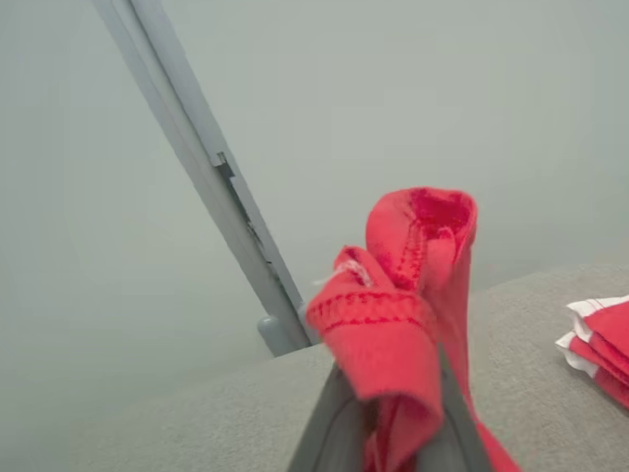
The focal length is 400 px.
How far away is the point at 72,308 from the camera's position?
666 millimetres

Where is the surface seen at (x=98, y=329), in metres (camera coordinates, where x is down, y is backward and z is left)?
(0.149, -0.678, 0.333)

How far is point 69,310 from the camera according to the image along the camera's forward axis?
2.188 ft

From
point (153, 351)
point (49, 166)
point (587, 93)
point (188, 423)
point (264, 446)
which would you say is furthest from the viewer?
point (153, 351)

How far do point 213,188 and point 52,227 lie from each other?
229mm

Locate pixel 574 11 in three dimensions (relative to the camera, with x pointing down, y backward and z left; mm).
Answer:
(-275, -465, -313)

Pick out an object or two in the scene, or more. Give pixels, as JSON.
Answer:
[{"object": "bunched red hem", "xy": [400, 293]}]

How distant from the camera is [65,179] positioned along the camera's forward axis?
0.591 m

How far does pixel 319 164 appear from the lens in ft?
1.838

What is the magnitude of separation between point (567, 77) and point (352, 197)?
1.058 feet

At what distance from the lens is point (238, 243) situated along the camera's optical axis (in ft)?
2.020

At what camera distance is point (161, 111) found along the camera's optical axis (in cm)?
55.3

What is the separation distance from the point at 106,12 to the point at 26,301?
0.425 m

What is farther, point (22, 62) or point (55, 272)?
point (55, 272)

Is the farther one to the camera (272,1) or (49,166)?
(49,166)

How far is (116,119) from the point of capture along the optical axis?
560mm

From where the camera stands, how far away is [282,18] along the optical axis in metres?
0.502

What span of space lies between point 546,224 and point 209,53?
510mm
